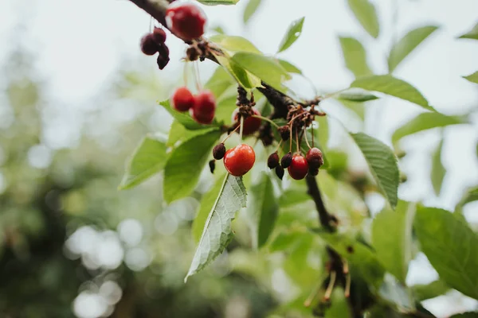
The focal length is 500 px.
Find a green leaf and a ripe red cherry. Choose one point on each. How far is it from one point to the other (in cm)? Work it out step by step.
Green leaf: pixel (219, 223), depth ≈ 27.6 cm
Ripe red cherry: pixel (204, 107), depth ≈ 26.8 cm
Difference across the image ≈ 6.3 cm
Depth difference = 27.6 - 26.8 = 0.8 cm
Total distance = √(difference across the image² + depth difference²) = √(6.3² + 0.8²) = 6.4 cm
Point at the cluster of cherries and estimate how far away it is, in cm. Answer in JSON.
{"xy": [297, 163], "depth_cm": 28.2}
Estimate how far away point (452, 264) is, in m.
0.356
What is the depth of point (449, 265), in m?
0.357
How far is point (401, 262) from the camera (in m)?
0.380
